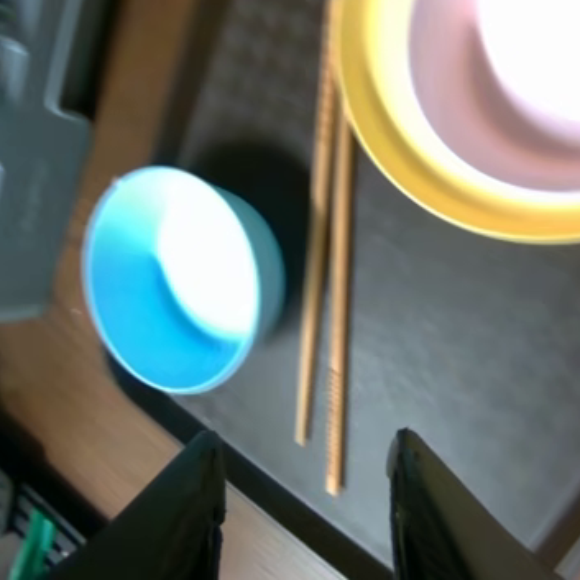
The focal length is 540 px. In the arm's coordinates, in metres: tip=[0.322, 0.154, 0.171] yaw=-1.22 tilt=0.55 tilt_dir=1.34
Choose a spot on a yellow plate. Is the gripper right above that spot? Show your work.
Yellow plate: pixel (493, 209)
Spot straight below the gripper: (475, 312)
Gap right in the picture ≈ 0.007 m
Gap up in the picture ≈ 0.049 m
Picture right, in the arm's axes = (cos(yaw), sin(yaw)) = (cos(-1.22), sin(-1.22)) = (0.344, -0.939)
Picture up, in the arm's axes = (-sin(yaw), cos(yaw)) = (0.939, 0.344)
Move = gap right · picture right + gap up · picture up = 0.007 · (0.344, -0.939) + 0.049 · (0.939, 0.344) = (0.048, 0.010) m
New position = tip + move = (0.322, 0.154) + (0.048, 0.010) = (0.370, 0.164) m
Length of the move = √(0.048² + 0.010²) = 0.049 m
Lined up (within 0.02 m)? 0.049 ≥ 0.02, so no
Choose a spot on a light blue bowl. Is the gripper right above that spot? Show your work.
Light blue bowl: pixel (183, 355)
Spot straight below the gripper: (475, 312)
Gap right in the picture ≈ -0.164 m
Gap up in the picture ≈ -0.040 m
Picture right, in the arm's axes = (cos(yaw), sin(yaw)) = (cos(-1.22), sin(-1.22)) = (0.344, -0.939)
Picture up, in the arm's axes = (-sin(yaw), cos(yaw)) = (0.939, 0.344)
Move = gap right · picture right + gap up · picture up = -0.164 · (0.344, -0.939) + (-0.040) · (0.939, 0.344) = (-0.094, 0.140) m
New position = tip + move = (0.322, 0.154) + (-0.094, 0.140) = (0.228, 0.294) m
Length of the move = √((-0.094)² + 0.140²) = 0.169 m
Lined up (within 0.02 m)? 0.169 ≥ 0.02, so no
